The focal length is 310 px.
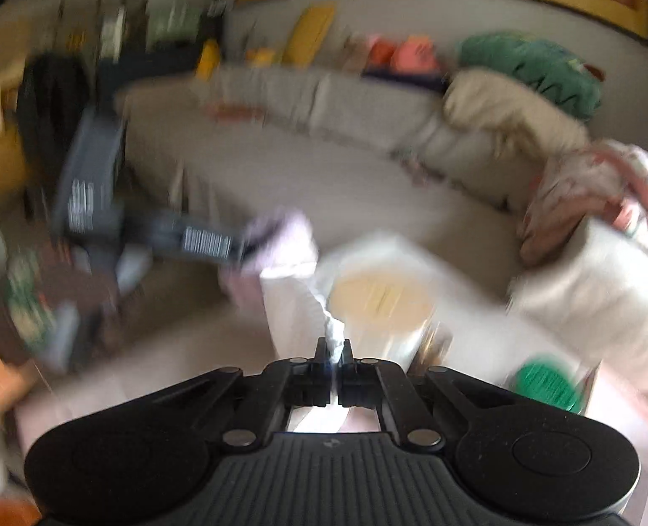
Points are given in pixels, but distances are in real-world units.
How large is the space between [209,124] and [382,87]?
79.9 cm

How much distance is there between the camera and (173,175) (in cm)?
104.6

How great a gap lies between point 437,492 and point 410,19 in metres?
1.474

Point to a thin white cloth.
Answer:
(334, 332)

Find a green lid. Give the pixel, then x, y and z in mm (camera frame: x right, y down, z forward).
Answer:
[545, 386], at (164, 91, 176)

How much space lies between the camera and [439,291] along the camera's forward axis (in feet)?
1.256

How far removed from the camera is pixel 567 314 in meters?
0.291

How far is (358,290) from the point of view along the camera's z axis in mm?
220

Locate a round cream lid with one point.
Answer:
(381, 298)

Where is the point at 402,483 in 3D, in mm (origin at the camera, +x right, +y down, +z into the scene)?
(13, 36, 40)

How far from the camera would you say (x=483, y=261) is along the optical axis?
1.859ft

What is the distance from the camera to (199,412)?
62 millimetres

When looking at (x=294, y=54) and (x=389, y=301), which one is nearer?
(x=389, y=301)

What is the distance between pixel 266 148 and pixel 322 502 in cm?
111.4

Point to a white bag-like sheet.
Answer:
[294,306]

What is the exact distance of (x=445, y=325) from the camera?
0.336 meters

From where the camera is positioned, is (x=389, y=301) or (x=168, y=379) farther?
(x=168, y=379)

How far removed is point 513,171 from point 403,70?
0.543m

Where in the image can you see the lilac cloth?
[281,244]

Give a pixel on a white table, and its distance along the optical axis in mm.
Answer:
(474, 324), 337 mm

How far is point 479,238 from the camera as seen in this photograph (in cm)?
64.0

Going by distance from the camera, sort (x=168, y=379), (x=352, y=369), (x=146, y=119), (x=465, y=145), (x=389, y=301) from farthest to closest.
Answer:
(x=146, y=119) > (x=465, y=145) > (x=168, y=379) > (x=389, y=301) > (x=352, y=369)

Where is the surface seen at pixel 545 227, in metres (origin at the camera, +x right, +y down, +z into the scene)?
(0.450, -0.076, 0.521)
